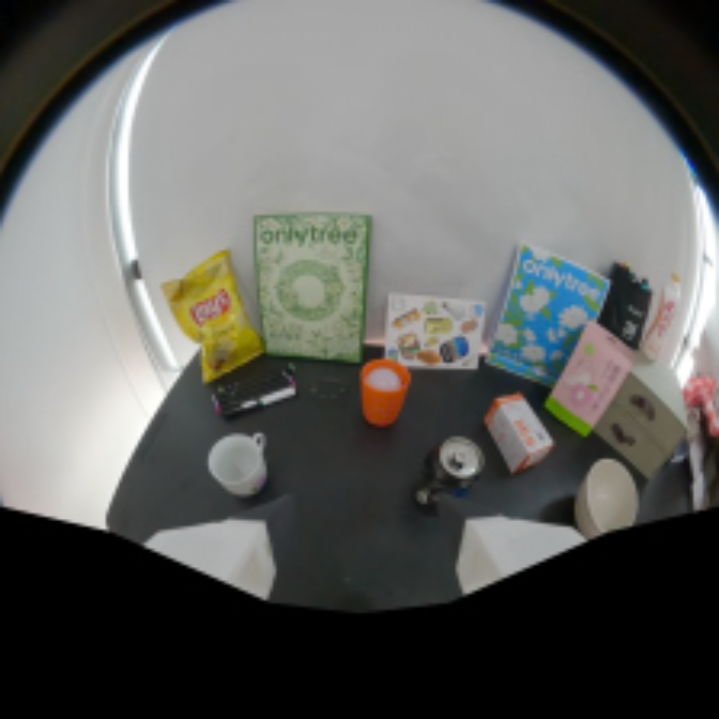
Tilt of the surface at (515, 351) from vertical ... 2°
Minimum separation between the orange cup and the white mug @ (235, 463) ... 0.159m
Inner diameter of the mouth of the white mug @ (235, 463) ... 0.065m
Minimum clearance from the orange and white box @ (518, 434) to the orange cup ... 0.145m
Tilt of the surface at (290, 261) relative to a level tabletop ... 83°
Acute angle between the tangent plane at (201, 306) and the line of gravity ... 26°
